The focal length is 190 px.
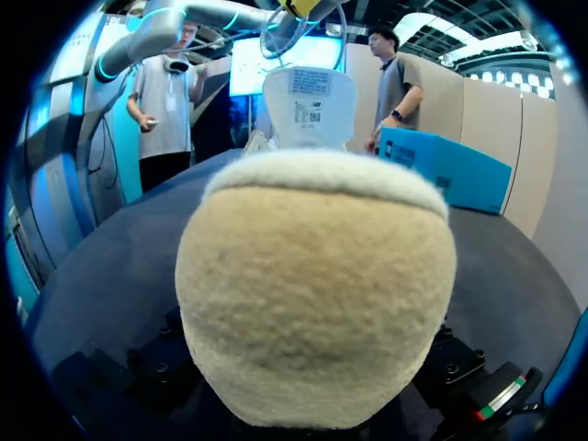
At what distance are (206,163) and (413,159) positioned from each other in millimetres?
627

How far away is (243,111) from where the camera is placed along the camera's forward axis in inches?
66.48

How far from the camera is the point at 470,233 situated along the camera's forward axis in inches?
9.69

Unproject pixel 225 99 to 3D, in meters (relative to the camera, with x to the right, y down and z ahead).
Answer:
(-0.806, -1.249, 1.494)

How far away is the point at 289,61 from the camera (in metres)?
1.30

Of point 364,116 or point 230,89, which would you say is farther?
point 364,116

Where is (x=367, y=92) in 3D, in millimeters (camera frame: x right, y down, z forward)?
(608, -1355, 1555)

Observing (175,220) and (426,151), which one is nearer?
(175,220)

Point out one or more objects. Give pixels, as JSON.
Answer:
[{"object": "tongue", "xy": [310, 102]}]

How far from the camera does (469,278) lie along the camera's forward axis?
0.16 metres

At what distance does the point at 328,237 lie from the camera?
3.9cm

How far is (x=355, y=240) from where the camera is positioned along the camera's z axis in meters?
0.04

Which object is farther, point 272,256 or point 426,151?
point 426,151

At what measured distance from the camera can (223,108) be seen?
5.094 ft

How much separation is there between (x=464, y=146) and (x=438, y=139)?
2.84 inches

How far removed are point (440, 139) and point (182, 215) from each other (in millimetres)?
475

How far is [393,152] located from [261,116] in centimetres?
178.4

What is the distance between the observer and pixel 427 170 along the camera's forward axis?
327mm
